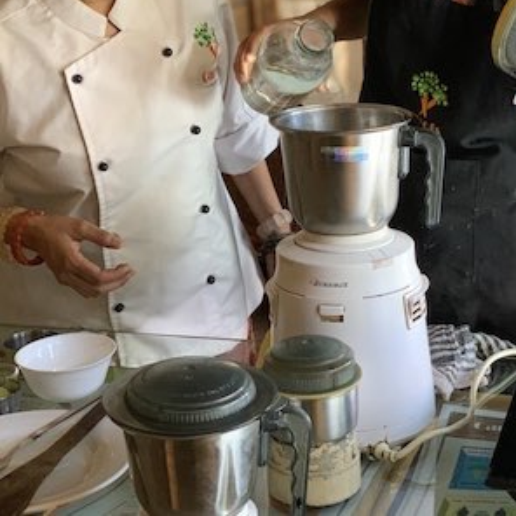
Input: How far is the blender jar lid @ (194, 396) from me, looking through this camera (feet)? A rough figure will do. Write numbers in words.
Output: Five feet
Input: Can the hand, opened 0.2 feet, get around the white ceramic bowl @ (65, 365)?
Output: No
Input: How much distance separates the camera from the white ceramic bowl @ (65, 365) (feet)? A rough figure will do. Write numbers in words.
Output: Seven feet
